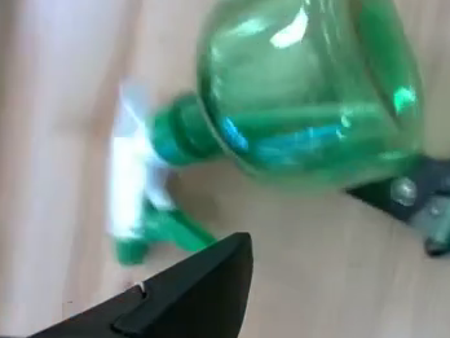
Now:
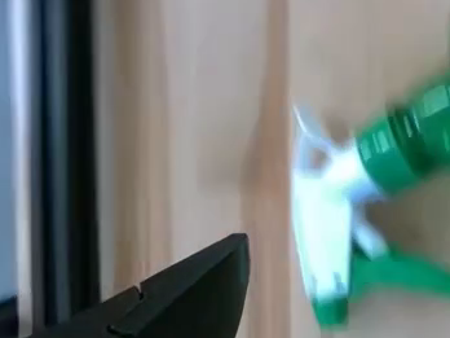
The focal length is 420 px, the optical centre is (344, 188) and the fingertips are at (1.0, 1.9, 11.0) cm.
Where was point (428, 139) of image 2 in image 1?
[188, 132]
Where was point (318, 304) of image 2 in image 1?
[118, 243]
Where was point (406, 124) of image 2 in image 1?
[180, 118]
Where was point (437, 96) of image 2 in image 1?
[192, 106]
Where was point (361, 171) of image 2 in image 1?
[150, 145]
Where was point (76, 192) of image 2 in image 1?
out of view
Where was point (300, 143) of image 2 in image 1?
[121, 114]
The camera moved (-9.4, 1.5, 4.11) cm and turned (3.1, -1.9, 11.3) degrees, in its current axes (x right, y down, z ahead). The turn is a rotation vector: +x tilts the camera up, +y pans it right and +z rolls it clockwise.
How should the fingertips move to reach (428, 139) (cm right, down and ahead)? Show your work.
Same point in image 1: (188, 132)
Lens distortion: small
Without the rotation = (188, 132) rotated by (-3.1, 1.9, -11.3) degrees = (199, 185)
Disparity in x = 199 - 428 = -229 px
Pixels from centre = 199 - 344 = -145 px
Depth = (focal length * move right - pixels from centre * move ahead) / disparity = (420 * (-9.4) - (-145) * 4.11) / (-229) = (-3948 - (-595.95)) / (-229) = -3352.05 / (-229) = 14.6 cm
Right of the camera = (x - centre x) * depth / focal length = (428 - 344) * 14.6 / 420 = 2.9 cm
Down from the camera = (y - centre y) * depth / focal length = (139 - 188) * 14.6 / 420 = -1.7 cm
Offset = (right, down, depth) - fingertips = (2.9, -1.7, 14.6) - (1.0, 1.9, 11.0) = (1.9, -3.6, 3.6) cm
Between the fingers? no
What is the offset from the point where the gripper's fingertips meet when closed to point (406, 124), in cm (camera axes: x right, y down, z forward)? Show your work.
Same point in image 1: (180, 118)
Lens distortion: small
Without the rotation = (180, 118) rotated by (-3.1, 1.9, -11.3) degrees = (189, 173)
Disparity in x = 189 - 406 = -217 px
Pixels from centre = 189 - 344 = -155 px
Depth = (focal length * move right - pixels from centre * move ahead) / disparity = (420 * (-9.4) - (-155) * 4.11) / (-217) = (-3948 - (-637.05)) / (-217) = -3310.95 / (-217) = 15.3 cm
Right of the camera = (x - centre x) * depth / focal length = (406 - 344) * 15.3 / 420 = 2.3 cm
Down from the camera = (y - centre y) * depth / focal length = (124 - 188) * 15.3 / 420 = -2.3 cm
Offset = (right, down, depth) - fingertips = (2.3, -2.3, 15.3) - (1.0, 1.9, 11.0) = (1.3, -4.2, 4.3) cm
Between the fingers? no
